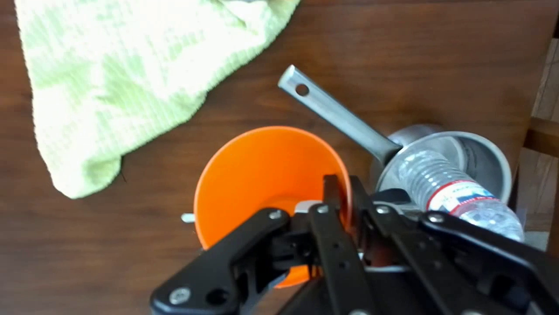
> Point column 514, row 48 — depth?
38.2 centimeters
> The cup at pixel column 262, row 175 — depth?
20.0 centimeters
> The cloth at pixel column 131, row 79 — depth?
36.6 centimeters
> Point column 535, row 49 — depth?
38.2 centimeters
> Point column 313, row 258 — depth?
12.2 centimeters
> Point column 429, row 165 — depth?
34.5 centimeters
> Please estimate how far the cup at pixel column 262, row 175 lies from point column 514, row 48.
37.0 centimeters
> Quick one: depth of point column 208, row 124?
41.8 centimeters
